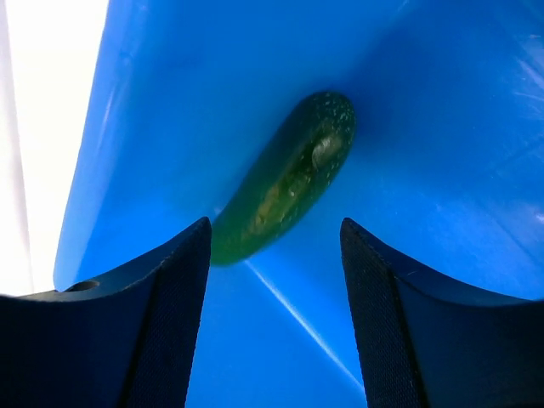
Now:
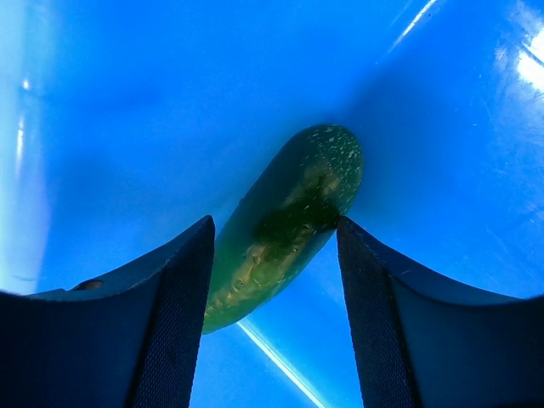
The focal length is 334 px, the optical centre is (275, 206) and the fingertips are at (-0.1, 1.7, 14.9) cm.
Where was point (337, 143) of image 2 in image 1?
[331, 106]
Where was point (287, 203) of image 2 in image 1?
[293, 158]
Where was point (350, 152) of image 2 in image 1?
[342, 114]
